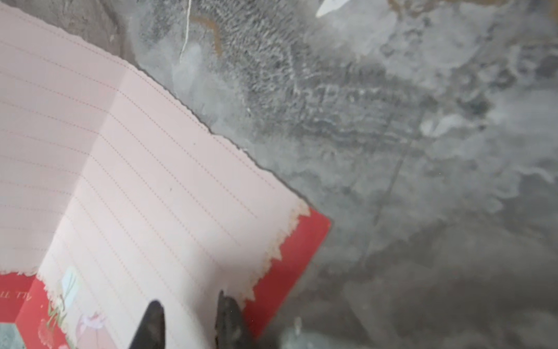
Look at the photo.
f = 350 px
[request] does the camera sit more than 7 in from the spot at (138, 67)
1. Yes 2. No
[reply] 2. No
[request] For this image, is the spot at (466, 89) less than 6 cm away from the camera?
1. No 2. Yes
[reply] 1. No
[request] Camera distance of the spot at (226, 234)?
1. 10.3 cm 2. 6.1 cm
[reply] 1. 10.3 cm
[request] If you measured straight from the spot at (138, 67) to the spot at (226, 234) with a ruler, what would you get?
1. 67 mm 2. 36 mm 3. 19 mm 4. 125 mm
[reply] 1. 67 mm
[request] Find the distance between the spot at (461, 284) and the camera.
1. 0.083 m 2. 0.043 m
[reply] 1. 0.083 m
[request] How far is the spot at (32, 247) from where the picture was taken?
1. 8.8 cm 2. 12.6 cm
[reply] 2. 12.6 cm
